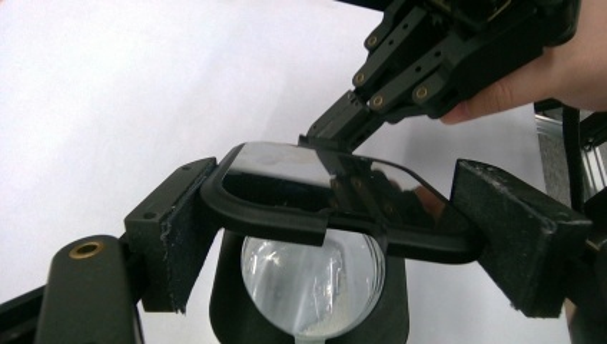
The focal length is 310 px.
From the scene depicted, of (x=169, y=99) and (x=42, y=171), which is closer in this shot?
(x=42, y=171)

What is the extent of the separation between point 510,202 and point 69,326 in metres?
0.092

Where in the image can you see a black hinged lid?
(337,197)

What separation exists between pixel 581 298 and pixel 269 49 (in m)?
0.281

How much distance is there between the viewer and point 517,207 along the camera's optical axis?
7.3 cm

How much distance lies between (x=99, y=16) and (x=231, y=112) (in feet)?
0.548

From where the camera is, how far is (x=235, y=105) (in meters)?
0.256

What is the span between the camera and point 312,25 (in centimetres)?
31.4

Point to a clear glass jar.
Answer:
(312, 283)

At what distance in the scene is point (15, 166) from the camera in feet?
0.690

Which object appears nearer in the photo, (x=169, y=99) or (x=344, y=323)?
(x=344, y=323)

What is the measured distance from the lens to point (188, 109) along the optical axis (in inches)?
9.78

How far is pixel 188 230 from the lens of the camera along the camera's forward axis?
78 millimetres

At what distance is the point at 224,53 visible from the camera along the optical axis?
0.281 metres

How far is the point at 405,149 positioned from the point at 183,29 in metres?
0.230

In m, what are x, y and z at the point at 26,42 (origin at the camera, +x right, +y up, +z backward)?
(-0.236, 0.110, -0.263)

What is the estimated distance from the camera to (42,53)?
0.259 metres

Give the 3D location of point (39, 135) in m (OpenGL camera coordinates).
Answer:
(-0.192, 0.027, -0.223)

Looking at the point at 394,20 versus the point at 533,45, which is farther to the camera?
the point at 394,20
